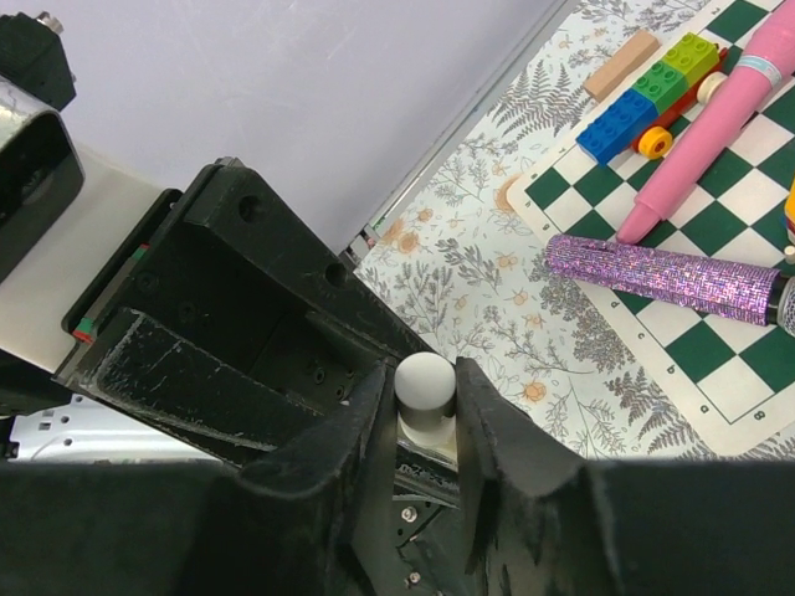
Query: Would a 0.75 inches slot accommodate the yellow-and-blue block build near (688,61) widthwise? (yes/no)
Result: no
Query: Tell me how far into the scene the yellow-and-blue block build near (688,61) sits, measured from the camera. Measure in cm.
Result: Maybe 44.4 centimeters.
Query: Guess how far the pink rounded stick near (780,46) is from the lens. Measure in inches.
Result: Estimated at 16.3 inches.
